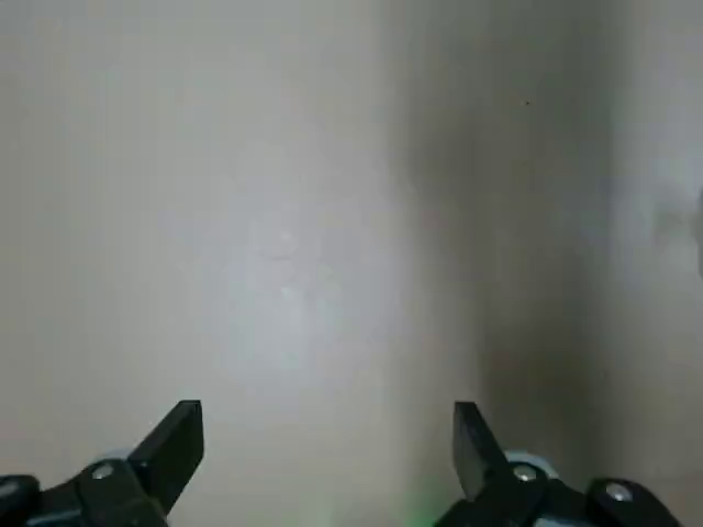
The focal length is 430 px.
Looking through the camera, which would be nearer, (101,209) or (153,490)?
(153,490)

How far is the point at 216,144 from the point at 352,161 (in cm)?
17.4

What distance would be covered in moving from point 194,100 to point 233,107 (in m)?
0.049

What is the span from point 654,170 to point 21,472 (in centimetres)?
101.4

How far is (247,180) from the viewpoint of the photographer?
21.76 inches

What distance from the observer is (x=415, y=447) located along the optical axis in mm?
640

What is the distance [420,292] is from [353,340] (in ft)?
0.381

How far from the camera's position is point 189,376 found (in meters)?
0.619

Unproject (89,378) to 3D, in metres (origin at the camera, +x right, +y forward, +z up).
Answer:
(-0.388, 0.622, -0.160)

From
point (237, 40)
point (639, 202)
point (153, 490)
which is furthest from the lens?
point (639, 202)

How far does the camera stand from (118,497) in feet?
0.287

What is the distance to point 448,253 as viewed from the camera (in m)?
0.571

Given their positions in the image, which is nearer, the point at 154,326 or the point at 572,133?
the point at 572,133

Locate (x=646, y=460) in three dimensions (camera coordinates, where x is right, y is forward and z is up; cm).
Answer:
(44.3, 63.9, -28.9)

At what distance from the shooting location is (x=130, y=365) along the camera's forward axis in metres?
0.616

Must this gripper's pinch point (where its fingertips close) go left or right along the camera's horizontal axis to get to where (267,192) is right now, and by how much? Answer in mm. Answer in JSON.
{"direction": "left", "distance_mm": 104}

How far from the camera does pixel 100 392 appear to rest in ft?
2.055

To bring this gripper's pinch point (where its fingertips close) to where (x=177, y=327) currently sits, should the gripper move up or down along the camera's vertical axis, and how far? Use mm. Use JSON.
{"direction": "down", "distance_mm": 32}

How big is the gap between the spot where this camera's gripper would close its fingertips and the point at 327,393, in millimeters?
484

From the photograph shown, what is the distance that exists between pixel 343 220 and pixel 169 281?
0.254 meters

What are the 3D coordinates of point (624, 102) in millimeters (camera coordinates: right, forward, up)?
(337, 525, 208)

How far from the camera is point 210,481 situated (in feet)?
2.166

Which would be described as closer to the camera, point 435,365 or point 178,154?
point 178,154

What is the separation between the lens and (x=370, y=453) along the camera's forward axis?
0.644 m

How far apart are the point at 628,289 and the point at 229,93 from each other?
58.9 centimetres

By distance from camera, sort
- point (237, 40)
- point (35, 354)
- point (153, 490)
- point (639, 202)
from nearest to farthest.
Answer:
1. point (153, 490)
2. point (237, 40)
3. point (639, 202)
4. point (35, 354)

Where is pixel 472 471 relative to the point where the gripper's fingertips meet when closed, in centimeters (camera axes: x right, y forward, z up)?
(4.1, -4.0, -0.5)
